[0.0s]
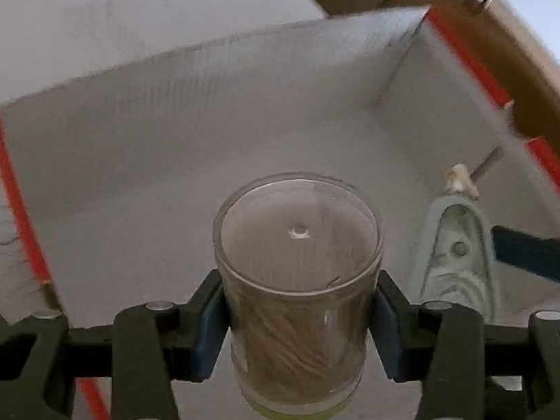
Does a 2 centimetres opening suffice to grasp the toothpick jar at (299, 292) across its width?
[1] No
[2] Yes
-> 1
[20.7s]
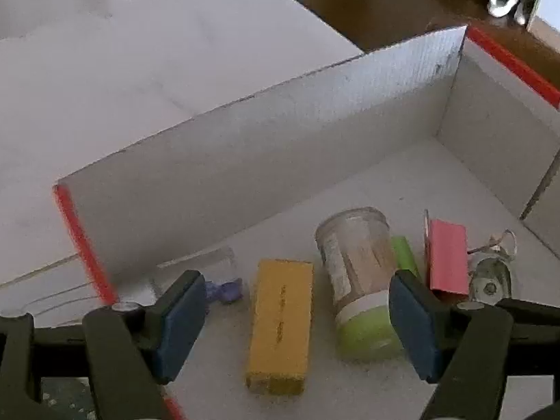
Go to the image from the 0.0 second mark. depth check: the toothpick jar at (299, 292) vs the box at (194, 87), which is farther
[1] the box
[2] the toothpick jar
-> 1
